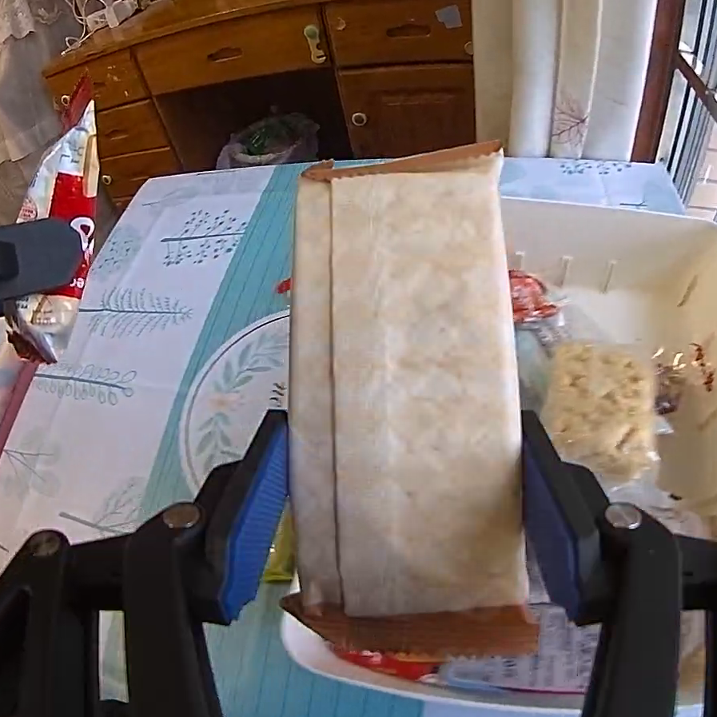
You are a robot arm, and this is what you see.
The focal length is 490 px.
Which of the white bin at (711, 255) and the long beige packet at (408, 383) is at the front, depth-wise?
The long beige packet
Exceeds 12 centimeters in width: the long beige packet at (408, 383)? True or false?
False
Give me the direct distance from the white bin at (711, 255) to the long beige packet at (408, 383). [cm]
32 centimeters
